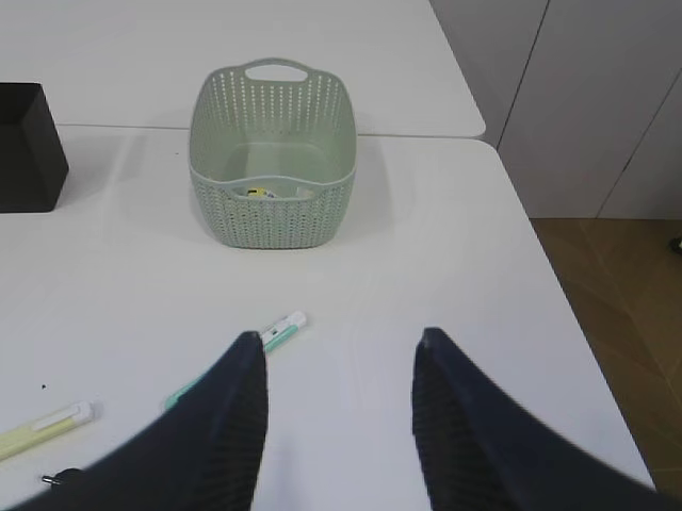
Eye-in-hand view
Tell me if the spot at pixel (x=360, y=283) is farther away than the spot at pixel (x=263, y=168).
no
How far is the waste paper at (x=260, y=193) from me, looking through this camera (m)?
0.436
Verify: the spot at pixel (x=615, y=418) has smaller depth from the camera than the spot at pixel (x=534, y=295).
yes
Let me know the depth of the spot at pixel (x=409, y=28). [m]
0.904
